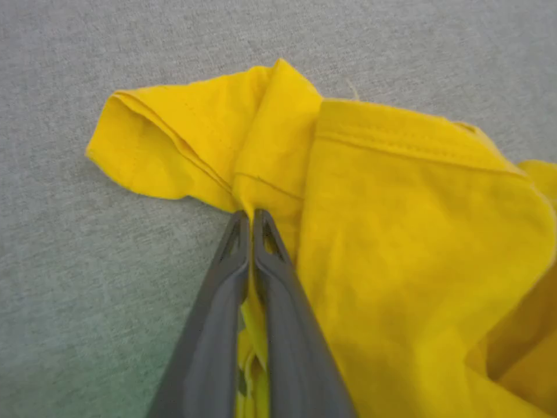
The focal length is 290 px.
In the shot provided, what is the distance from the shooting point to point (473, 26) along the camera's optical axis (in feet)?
0.574

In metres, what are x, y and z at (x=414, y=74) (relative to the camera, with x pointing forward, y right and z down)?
(0.152, 0.070, -0.070)

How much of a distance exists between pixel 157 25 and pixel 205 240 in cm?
10.3

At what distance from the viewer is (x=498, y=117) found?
16.0cm

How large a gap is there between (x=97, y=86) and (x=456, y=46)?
190mm

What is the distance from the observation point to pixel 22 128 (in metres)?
0.096

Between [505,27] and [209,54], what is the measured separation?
188 mm

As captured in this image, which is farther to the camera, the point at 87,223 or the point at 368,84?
the point at 368,84

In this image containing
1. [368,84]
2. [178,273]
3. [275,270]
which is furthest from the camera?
[368,84]

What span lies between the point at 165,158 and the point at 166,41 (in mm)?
59

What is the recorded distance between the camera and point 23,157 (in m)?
0.094

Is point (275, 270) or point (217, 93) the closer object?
point (275, 270)

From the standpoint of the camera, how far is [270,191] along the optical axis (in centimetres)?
11.3

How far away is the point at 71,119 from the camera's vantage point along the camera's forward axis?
0.334 ft

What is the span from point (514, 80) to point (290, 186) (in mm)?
156

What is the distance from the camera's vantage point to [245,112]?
0.119m

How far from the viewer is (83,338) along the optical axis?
0.088 meters

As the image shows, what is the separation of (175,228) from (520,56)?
0.223 m

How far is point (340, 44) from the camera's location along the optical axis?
0.144 meters

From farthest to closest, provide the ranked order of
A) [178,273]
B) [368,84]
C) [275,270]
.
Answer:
[368,84] → [178,273] → [275,270]

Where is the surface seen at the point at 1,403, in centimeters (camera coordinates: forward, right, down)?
(7.8, -8.8, 6.4)

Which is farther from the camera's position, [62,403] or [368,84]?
[368,84]

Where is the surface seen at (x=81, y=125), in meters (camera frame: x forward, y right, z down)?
(0.102, -0.078, -0.034)
